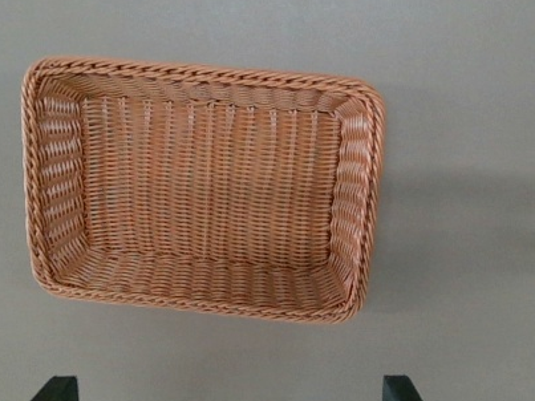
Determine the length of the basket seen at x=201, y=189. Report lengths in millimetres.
I'd say 331 mm.
